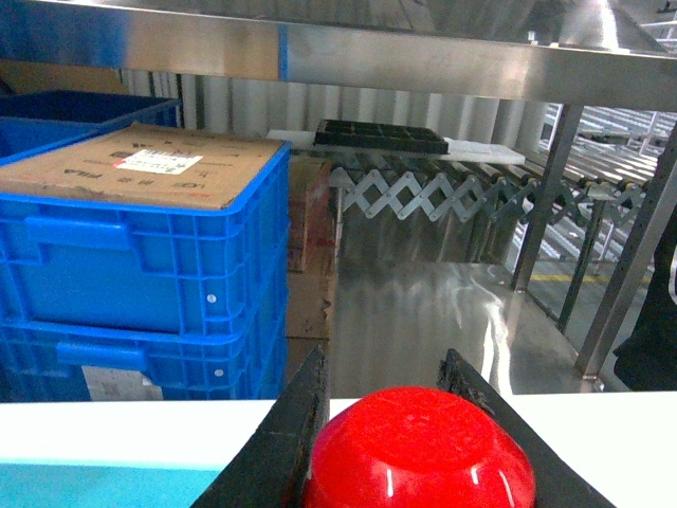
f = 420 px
What's the depth of the red block at x=417, y=450 in this frame? (Unit: centimeters) Tell me briefly. I'd say 6.0 centimetres.
distance pixel x=525, y=194 and the folding conveyor at x=423, y=196
(Unit: centimeters) Tell me briefly. roughly 35.9 centimetres
what depth is the folding conveyor at x=423, y=196 at
(Unit: centimeters) Tell me briefly. Roughly 139.4 centimetres.
Please estimate how far the red block at x=417, y=450 lies from the shelf crossbar at x=423, y=57. (Unit: centimeters) Tell me briefly. Around 69.2 centimetres, point to point.
closer one? pixel x=253, y=201 / the shelf crossbar at x=423, y=57
Tell me briefly. Pixel x=253, y=201 is closer.
Depth reading at pixel x=108, y=389? (Unit: centimeters) Tell me briefly. Pixel x=108, y=389 sits about 54.3 centimetres away.
